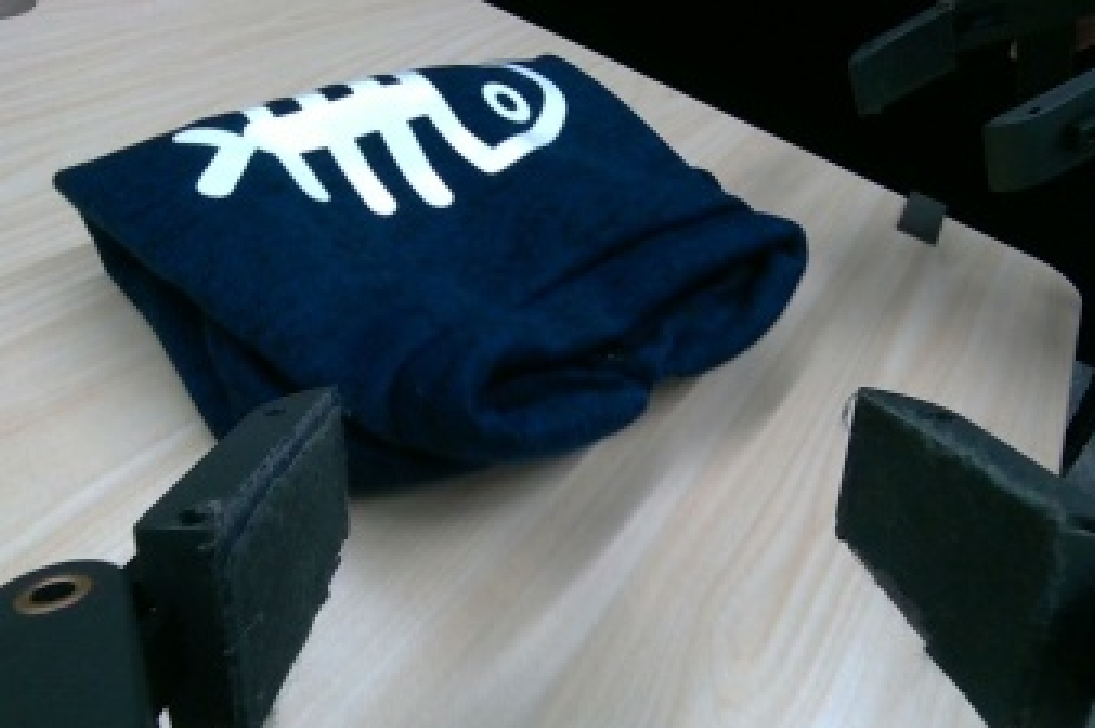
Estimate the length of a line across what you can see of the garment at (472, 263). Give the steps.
Actual span ≈ 19.2 cm
Opposite edges: (157, 331), (745, 205)
Span in pixels = √((745 - 157)² + (331 - 205)²) = 601 px
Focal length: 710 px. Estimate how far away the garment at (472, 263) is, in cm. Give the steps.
Distance from the camera = focal length × actual span / span in pixels = 710 × 19.2 / 601 = 22.7 cm
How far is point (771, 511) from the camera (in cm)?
21.7
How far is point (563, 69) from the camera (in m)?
0.297
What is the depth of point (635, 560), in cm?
19.6
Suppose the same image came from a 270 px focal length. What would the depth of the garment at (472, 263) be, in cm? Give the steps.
Distance from the camera = focal length × actual span / span in pixels = 270 × 19.2 / 601 = 8.6 cm
